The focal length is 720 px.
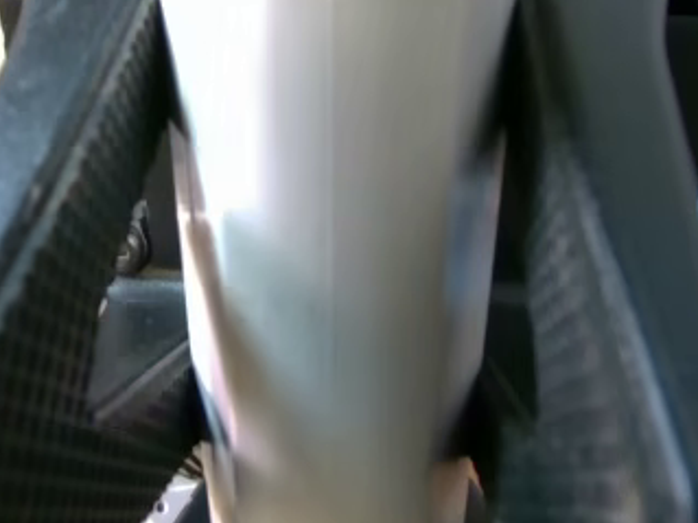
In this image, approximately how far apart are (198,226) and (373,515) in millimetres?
33

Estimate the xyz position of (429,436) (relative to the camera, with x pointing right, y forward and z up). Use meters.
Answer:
(0.008, 0.069, -0.017)

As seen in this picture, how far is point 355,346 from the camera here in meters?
0.063

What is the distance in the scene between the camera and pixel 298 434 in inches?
2.64

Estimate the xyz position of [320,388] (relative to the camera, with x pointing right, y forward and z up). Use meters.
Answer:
(-0.003, 0.065, -0.011)

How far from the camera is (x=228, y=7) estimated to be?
53mm

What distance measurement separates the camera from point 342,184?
57 millimetres

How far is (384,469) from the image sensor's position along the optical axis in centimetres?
6.9

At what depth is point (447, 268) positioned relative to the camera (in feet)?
0.205

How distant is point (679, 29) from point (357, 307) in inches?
3.25

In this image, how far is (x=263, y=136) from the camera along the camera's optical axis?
5.6cm

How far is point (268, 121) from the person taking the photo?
56 mm

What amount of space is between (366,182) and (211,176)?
0.045 ft

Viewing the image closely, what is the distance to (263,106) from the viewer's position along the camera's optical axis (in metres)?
0.055

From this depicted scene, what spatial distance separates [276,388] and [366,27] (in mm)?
33

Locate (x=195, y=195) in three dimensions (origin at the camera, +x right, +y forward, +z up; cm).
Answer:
(-1.3, 6.3, 0.6)
